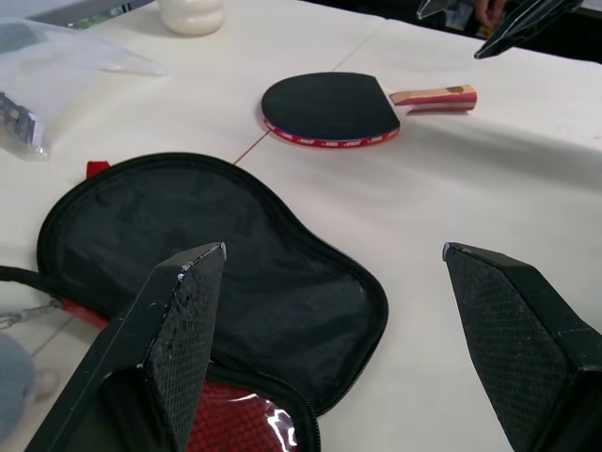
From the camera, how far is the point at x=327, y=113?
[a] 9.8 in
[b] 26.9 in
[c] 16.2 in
c
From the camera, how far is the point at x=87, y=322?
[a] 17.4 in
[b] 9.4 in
b
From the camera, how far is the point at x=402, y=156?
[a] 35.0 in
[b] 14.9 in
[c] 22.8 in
b
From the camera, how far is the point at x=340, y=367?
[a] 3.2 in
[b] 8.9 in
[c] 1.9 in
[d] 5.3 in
b
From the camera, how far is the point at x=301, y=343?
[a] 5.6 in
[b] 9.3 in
b
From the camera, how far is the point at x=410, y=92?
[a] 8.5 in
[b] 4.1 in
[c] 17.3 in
c
